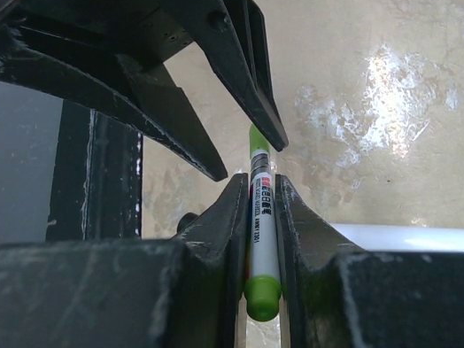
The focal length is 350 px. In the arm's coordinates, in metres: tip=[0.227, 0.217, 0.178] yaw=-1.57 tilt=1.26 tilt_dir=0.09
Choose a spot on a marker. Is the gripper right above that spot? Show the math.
Marker: at (261, 220)
Spot straight below the gripper: (263, 182)
Gap right in the image ≈ 0.009 m
Gap up in the image ≈ -0.020 m
Image right, in the arm's axes = (cos(yaw), sin(yaw)) = (cos(-1.57), sin(-1.57)) = (0.001, -1.000)
Image up, in the arm's axes = (-sin(yaw), cos(yaw)) = (1.000, 0.001)
Move = gap right × image right + gap up × image up = 0.009 × (0.001, -1.000) + (-0.020) × (1.000, 0.001) = (-0.020, -0.009) m
Goal = tip + move = (0.227, 0.217) + (-0.020, -0.009) = (0.207, 0.208) m
Distance to move = √((-0.020)² + (-0.009)²) = 0.022 m
Lined up (within 0.02 m)? 0.022 ≥ 0.02, so no
